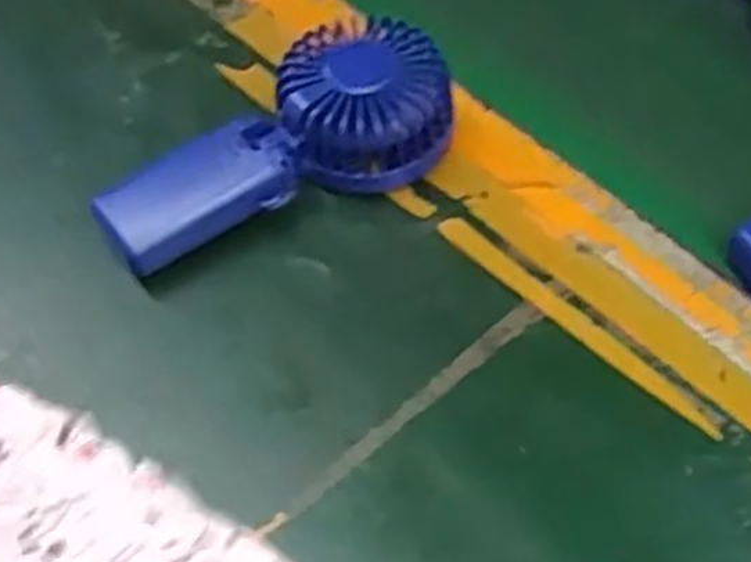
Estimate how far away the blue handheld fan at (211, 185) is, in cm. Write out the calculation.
Endpoints: (92, 204), (450, 76)
Physical size: about 18.6 cm
Size in pixels = sqrt((450 - 92)^2 + (204 - 76)^2) = 380 px
Focal length: about 990 px
Depth = focal length * physical size / size in pixels = 990 * 18.6 / 380 = 48.5 cm
